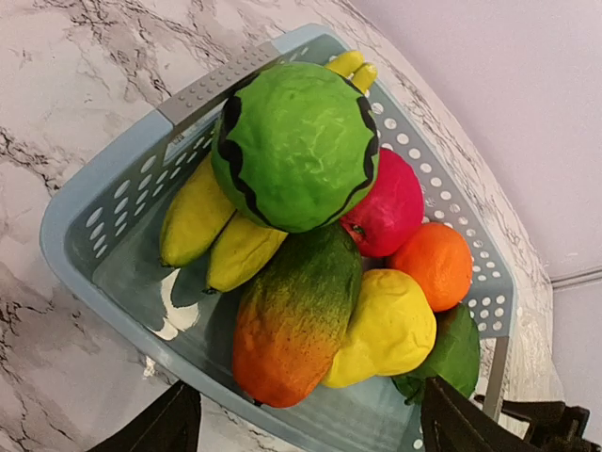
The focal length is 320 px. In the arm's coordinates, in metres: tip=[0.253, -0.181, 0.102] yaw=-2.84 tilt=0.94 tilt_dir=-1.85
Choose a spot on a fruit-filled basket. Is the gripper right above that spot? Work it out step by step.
Fruit-filled basket: at (101, 226)
Going straight down, the gripper lands at: (236, 376)
Error right in the picture ~ -0.069 m
Error up in the picture ~ 0.059 m
Picture right, in the arm's axes = (cos(yaw), sin(yaw)) = (cos(-2.84), sin(-2.84)) = (-0.955, -0.297)
Picture up, in the arm's axes = (-sin(yaw), cos(yaw)) = (0.297, -0.955)
Move = error right * picture right + error up * picture up = -0.069 * (-0.955, -0.297) + 0.059 * (0.297, -0.955) = (0.083, -0.036) m
New position = tip + move = (0.253, -0.181) + (0.083, -0.036) = (0.336, -0.217) m
Length of the move = sqrt(0.083**2 + (-0.036)**2) = 0.090 m
Lined up (within 0.02 m)? 0.090 >= 0.02, so no
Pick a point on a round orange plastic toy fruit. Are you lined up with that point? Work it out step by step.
Round orange plastic toy fruit: at (435, 256)
Going straight down, the gripper lands at: (236, 376)
Error right in the picture ~ 0.139 m
Error up in the picture ~ 0.071 m
Picture right, in the arm's axes = (cos(yaw), sin(yaw)) = (cos(-2.84), sin(-2.84)) = (-0.955, -0.297)
Picture up, in the arm's axes = (-sin(yaw), cos(yaw)) = (0.297, -0.955)
Move = error right * picture right + error up * picture up = 0.139 * (-0.955, -0.297) + 0.071 * (0.297, -0.955) = (-0.112, -0.109) m
New position = tip + move = (0.253, -0.181) + (-0.112, -0.109) = (0.141, -0.290) m
Length of the move = sqrt((-0.112)**2 + (-0.109)**2) = 0.156 m
Lined up (within 0.02 m)? 0.156 >= 0.02, so no
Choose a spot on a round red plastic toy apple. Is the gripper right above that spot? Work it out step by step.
Round red plastic toy apple: at (389, 214)
Going straight down, the gripper lands at: (236, 376)
Error right in the picture ~ 0.088 m
Error up in the picture ~ 0.092 m
Picture right, in the arm's axes = (cos(yaw), sin(yaw)) = (cos(-2.84), sin(-2.84)) = (-0.955, -0.297)
Picture up, in the arm's axes = (-sin(yaw), cos(yaw)) = (0.297, -0.955)
Move = error right * picture right + error up * picture up = 0.088 * (-0.955, -0.297) + 0.092 * (0.297, -0.955) = (-0.057, -0.114) m
New position = tip + move = (0.253, -0.181) + (-0.057, -0.114) = (0.196, -0.295) m
Length of the move = sqrt((-0.057)**2 + (-0.114)**2) = 0.127 m
Lined up (within 0.02 m)? 0.127 >= 0.02, so no
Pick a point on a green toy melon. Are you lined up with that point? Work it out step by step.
Green toy melon: at (295, 153)
Going straight down, the gripper lands at: (236, 376)
Error right in the picture ~ -0.006 m (measured parallel to the ground, though from here the point appears right of the landing spot)
Error up in the picture ~ 0.085 m
Picture right, in the arm's axes = (cos(yaw), sin(yaw)) = (cos(-2.84), sin(-2.84)) = (-0.955, -0.297)
Picture up, in the arm's axes = (-sin(yaw), cos(yaw)) = (0.297, -0.955)
Move = error right * picture right + error up * picture up = -0.006 * (-0.955, -0.297) + 0.085 * (0.297, -0.955) = (0.031, -0.079) m
New position = tip + move = (0.253, -0.181) + (0.031, -0.079) = (0.284, -0.260) m
Length of the move = sqrt(0.031**2 + (-0.079)**2) = 0.085 m
Lined up (within 0.02 m)? 0.085 >= 0.02, so no
